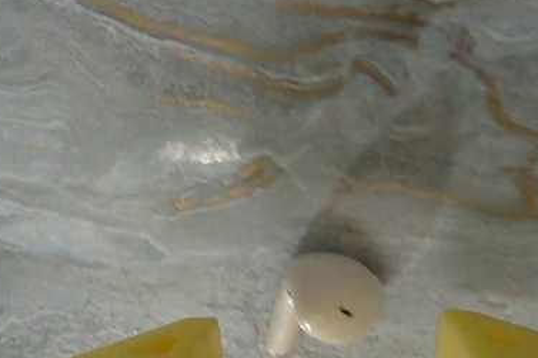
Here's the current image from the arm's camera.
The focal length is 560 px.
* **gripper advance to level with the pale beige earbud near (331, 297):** 0.6 cm.
